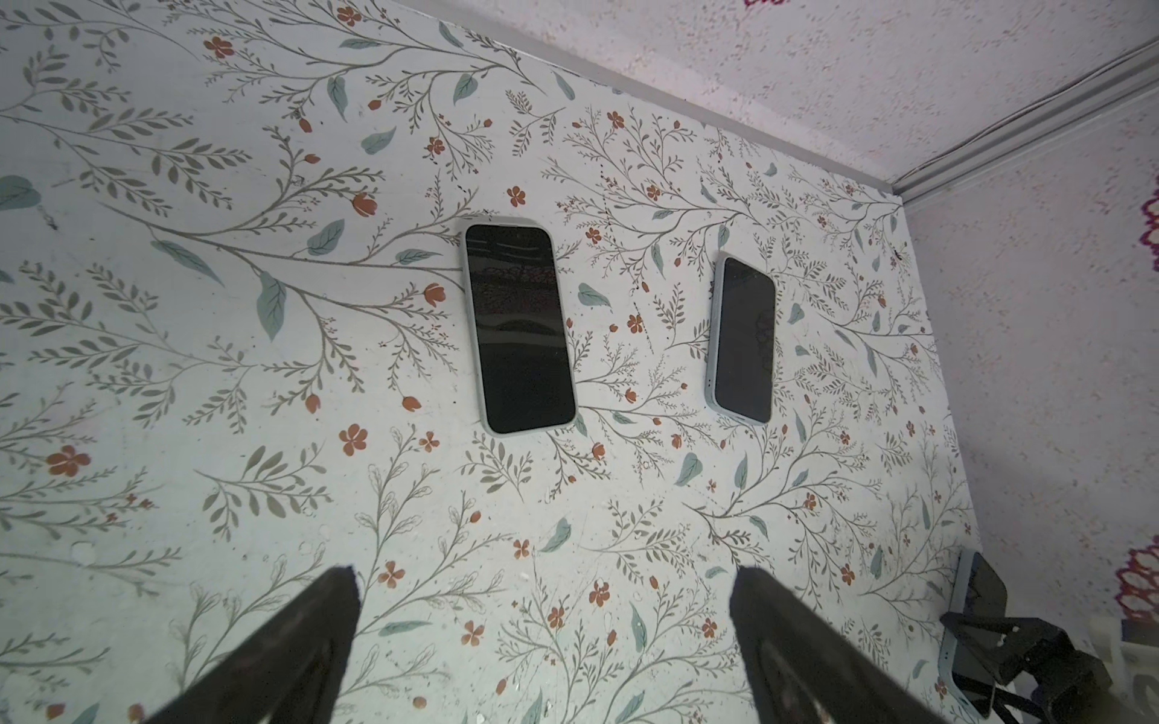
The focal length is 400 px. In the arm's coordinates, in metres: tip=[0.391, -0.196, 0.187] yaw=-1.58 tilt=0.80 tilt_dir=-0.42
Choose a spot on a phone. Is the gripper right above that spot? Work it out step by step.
Phone: at (509, 260)
Where the gripper would land: (430, 516)
Gap right in the image ~ 0.044 m
Gap up in the image ~ 0.170 m
Image right, in the arm's axes = (cos(yaw), sin(yaw)) = (cos(-1.58), sin(-1.58)) = (-0.009, -1.000)
Image up, in the arm's axes = (-sin(yaw), cos(yaw)) = (1.000, -0.009)
Move = gap right * image right + gap up * image up = 0.044 * (-0.009, -1.000) + 0.170 * (1.000, -0.009) = (0.170, -0.046) m
Target = tip + move = (0.391, -0.196) + (0.170, -0.046) = (0.561, -0.242) m
Length of the move = sqrt(0.170**2 + (-0.046)**2) = 0.176 m
Lined up (within 0.02 m)? 0.176 >= 0.02, so no
